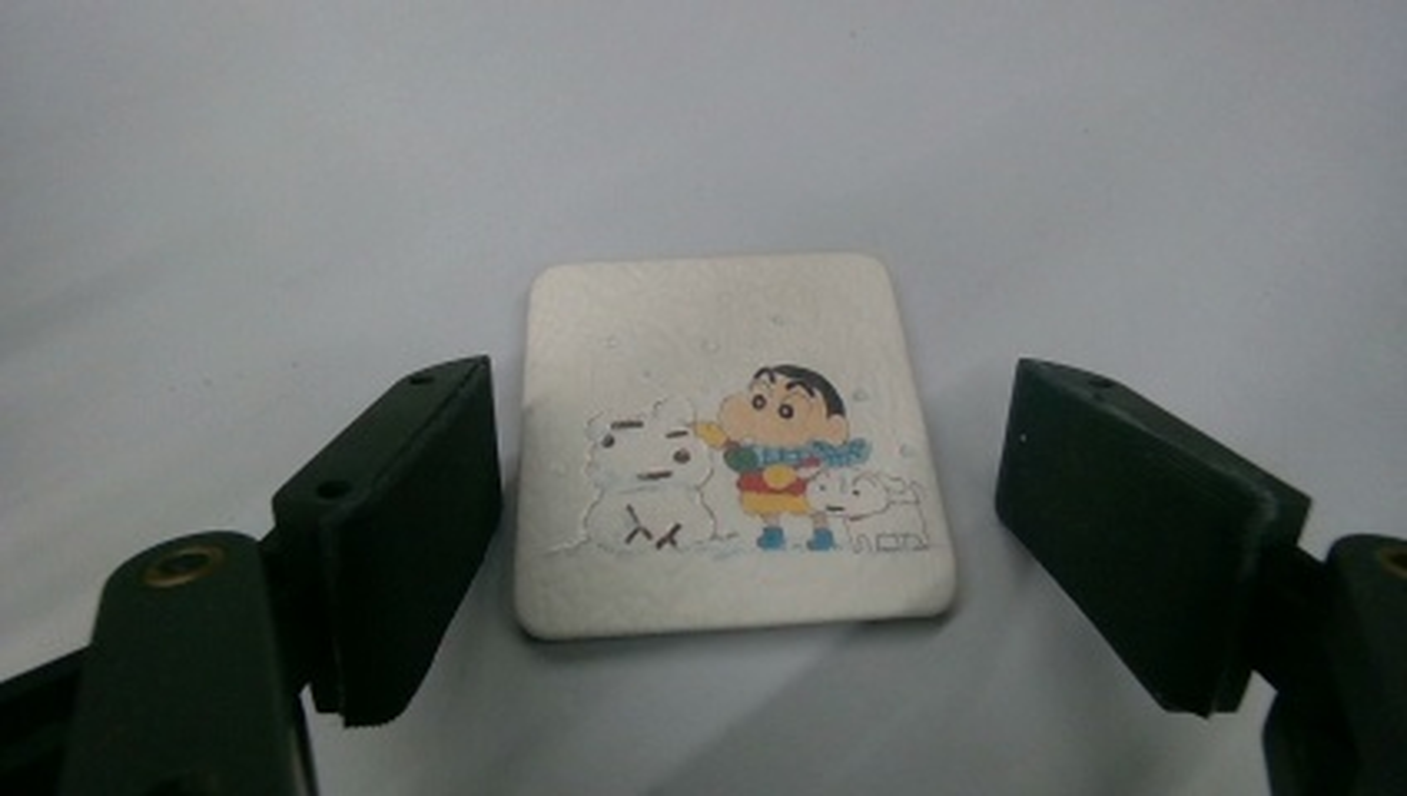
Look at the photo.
- camera to the small square white card distance pls
A rough figure will do.
- Maybe 10cm.
- I'd like to know the width of the small square white card. A rough figure will do.
- 6cm or so.
